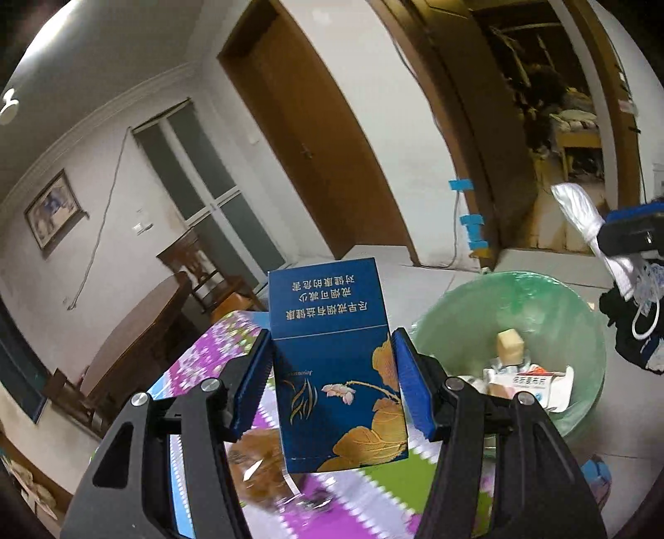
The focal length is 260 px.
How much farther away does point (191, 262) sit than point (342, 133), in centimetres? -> about 44cm
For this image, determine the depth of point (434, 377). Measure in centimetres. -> about 8cm
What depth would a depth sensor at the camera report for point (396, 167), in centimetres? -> about 125cm
